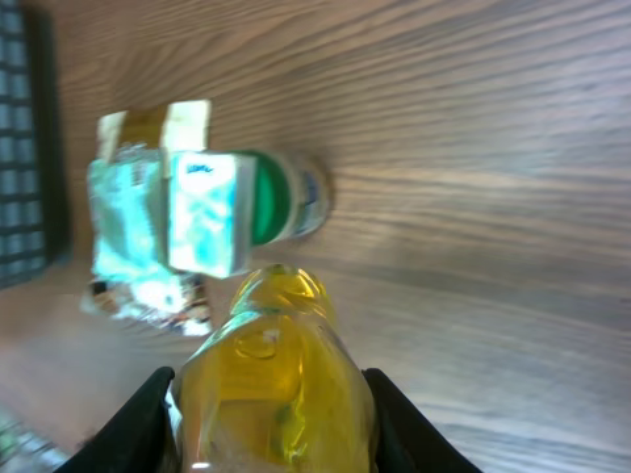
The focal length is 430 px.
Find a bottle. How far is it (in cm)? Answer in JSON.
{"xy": [271, 388], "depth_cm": 7.4}
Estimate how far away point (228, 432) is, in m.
0.069
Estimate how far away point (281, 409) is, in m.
0.072
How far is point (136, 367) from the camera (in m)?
0.508
